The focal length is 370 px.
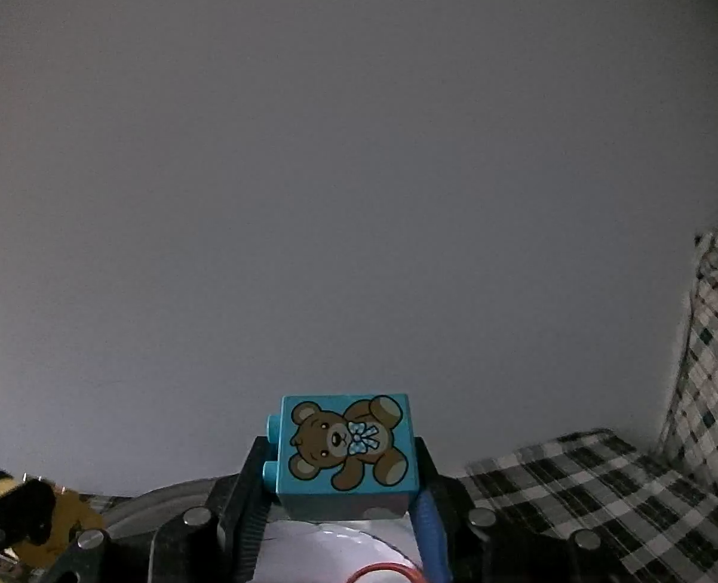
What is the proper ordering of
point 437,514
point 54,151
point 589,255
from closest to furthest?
point 437,514
point 54,151
point 589,255

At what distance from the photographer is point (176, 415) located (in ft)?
1.05

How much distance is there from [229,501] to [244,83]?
1.171ft

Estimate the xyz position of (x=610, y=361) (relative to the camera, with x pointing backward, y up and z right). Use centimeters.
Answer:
(-40.3, -7.8, 33.9)

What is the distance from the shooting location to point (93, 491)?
0.999 ft

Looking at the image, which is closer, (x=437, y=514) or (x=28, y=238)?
(x=437, y=514)

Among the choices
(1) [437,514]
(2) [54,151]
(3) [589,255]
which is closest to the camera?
(1) [437,514]

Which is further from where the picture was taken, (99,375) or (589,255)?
(589,255)

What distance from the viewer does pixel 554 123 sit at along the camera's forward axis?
36.2 centimetres

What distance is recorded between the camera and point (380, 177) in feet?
1.10

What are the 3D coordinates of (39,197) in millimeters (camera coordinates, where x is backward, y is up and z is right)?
(-284, 125, -348)

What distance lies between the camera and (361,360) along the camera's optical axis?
0.35 m

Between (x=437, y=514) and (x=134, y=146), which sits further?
(x=134, y=146)

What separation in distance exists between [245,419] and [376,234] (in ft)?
0.72

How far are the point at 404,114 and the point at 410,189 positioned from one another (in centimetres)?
7.9

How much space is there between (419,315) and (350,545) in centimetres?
21.9

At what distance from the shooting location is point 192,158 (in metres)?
0.31

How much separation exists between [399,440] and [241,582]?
0.06 m

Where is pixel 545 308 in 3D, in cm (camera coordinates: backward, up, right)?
(-37.6, -1.2, 20.9)

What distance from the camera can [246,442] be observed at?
334mm

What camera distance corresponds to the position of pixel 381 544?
23.3 cm

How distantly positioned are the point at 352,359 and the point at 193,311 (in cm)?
15.8

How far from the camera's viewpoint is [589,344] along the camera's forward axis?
393 mm
